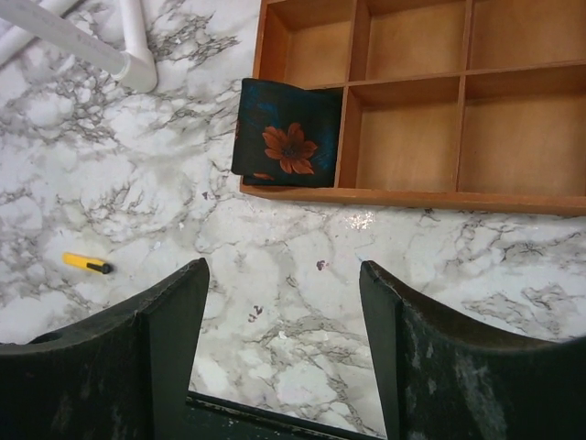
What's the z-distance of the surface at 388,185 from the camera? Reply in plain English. The image puts the surface at 388,185 at a depth of 0.303 meters.
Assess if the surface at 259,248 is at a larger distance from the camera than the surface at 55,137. Nope.
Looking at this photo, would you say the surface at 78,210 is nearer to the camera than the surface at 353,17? Nope.
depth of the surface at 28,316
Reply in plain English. In this image, the depth of the surface at 28,316 is roughly 0.510 meters.
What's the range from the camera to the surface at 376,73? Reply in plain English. Along the camera's viewing axis, the surface at 376,73 is 0.314 meters out.
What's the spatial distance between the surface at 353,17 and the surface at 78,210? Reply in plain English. Measured in 3D, the distance from the surface at 353,17 to the surface at 78,210 is 0.419 meters.
